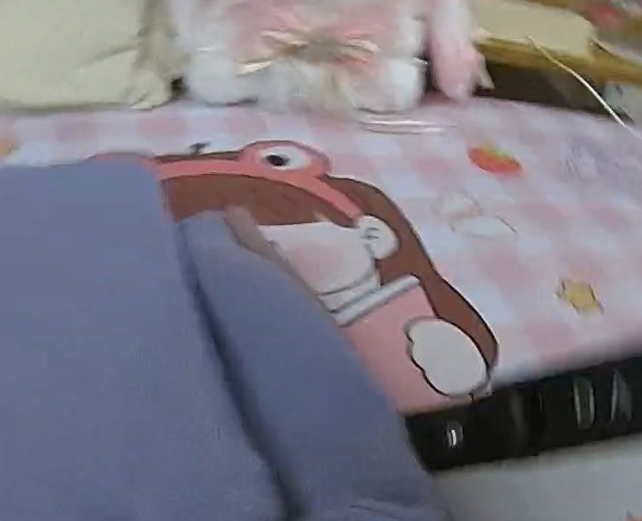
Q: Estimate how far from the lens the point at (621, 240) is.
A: 19.6 in
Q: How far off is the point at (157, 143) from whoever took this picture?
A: 17.0 in
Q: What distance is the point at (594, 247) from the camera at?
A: 18.6 in
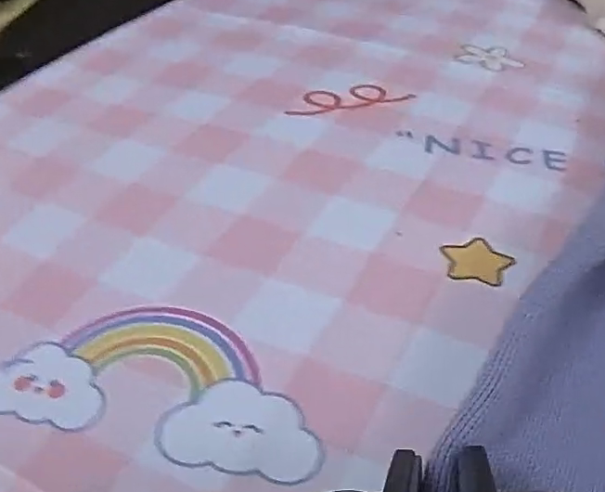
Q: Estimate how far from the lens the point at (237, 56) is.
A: 14.5 in
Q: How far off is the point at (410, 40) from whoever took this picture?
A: 15.3 in
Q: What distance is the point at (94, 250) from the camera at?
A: 9.4 in
